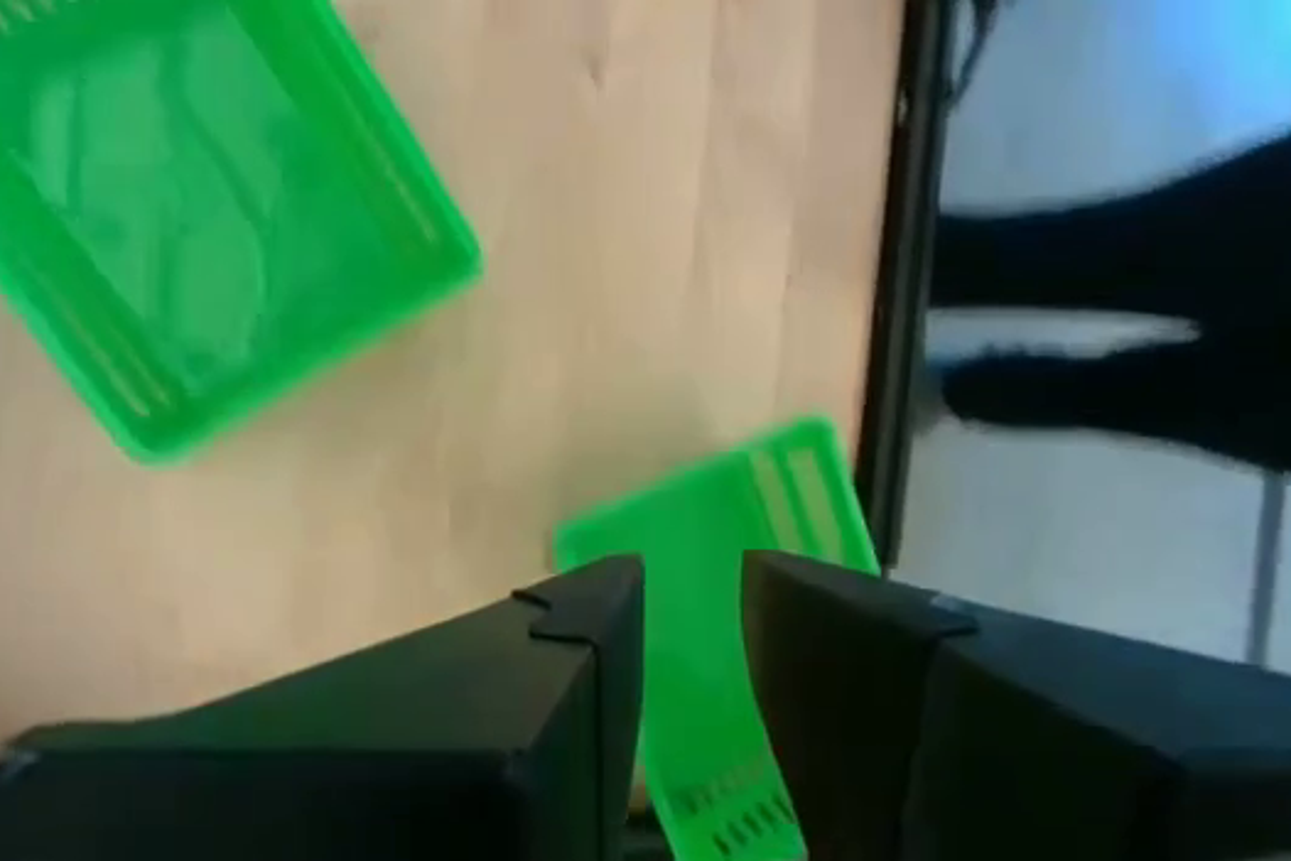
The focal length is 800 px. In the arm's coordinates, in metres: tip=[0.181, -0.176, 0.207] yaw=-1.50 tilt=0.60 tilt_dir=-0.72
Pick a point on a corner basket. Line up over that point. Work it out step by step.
Corner basket: pixel (766, 531)
Spot straight below the gripper: (685, 589)
Gap right in the picture ≈ 0.143 m
Gap up in the picture ≈ -0.002 m
Picture right, in the arm's axes = (cos(yaw), sin(yaw)) = (cos(-1.50), sin(-1.50)) = (0.071, -0.997)
Picture up, in the arm's axes = (-sin(yaw), cos(yaw)) = (0.997, 0.071)
Move = gap right × picture right + gap up × picture up = 0.143 × (0.071, -0.997) + (-0.002) × (0.997, 0.071) = (0.008, -0.143) m
New position = tip + move = (0.181, -0.176) + (0.008, -0.143) = (0.189, -0.319) m
Length of the move = √(0.008² + (-0.143)²) = 0.143 m
Lined up to begin with (within 0.02 m)? 0.143 ≥ 0.02, so no
